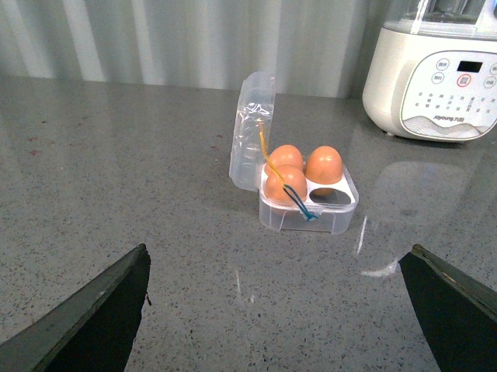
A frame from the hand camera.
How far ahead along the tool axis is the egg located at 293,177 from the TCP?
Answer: 188 mm
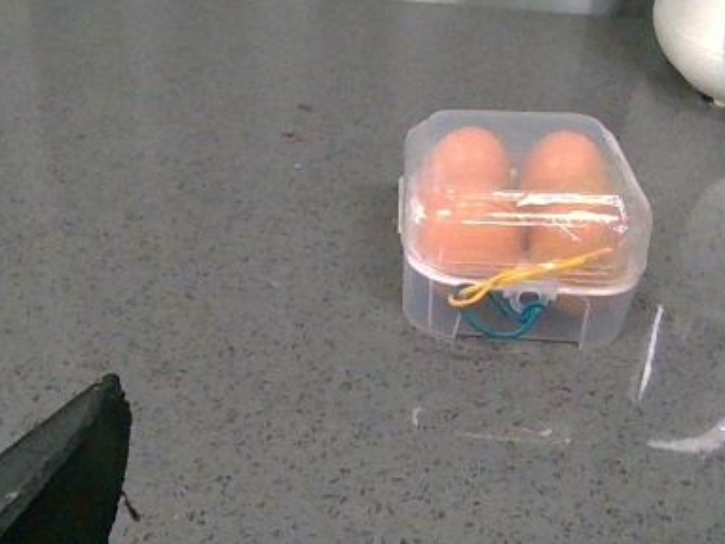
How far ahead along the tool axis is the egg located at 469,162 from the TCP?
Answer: 227 mm
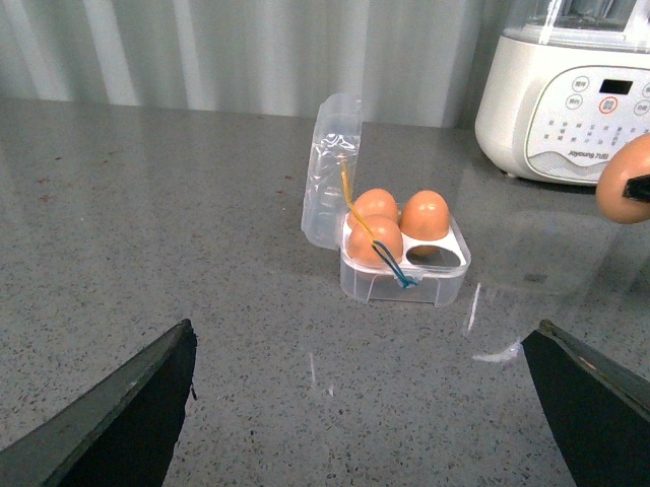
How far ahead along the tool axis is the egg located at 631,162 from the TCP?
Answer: 177 mm
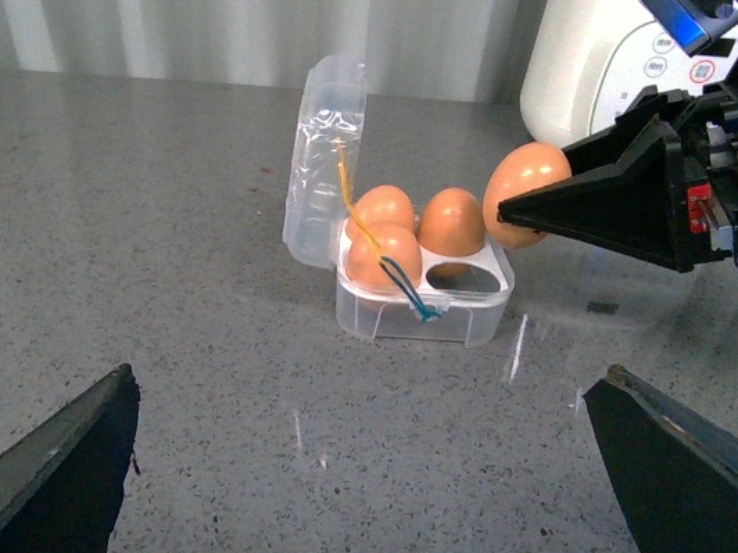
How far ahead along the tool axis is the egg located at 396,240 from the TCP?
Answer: 189 mm
